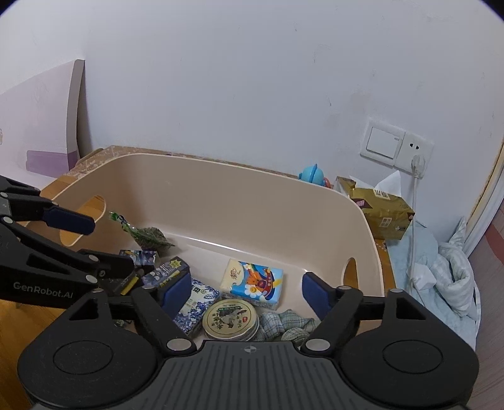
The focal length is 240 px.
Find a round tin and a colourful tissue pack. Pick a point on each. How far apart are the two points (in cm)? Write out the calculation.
Round tin: at (230, 319), depth ≈ 20.6 cm
Colourful tissue pack: at (254, 282), depth ≈ 25.0 cm
Offset across the image ≈ 3.3 cm
Depth offset = 25.0 - 20.6 = 4.4 cm
Total distance = sqrt(offset across the image^2 + depth offset^2) = sqrt(3.3^2 + 4.4^2) = 5.5 cm
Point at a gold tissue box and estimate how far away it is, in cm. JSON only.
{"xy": [381, 211], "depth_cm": 34.0}
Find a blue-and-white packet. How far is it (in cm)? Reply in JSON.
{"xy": [197, 311], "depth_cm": 21.4}
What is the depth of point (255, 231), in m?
0.293
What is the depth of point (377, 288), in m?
0.143
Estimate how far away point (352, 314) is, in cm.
7.3
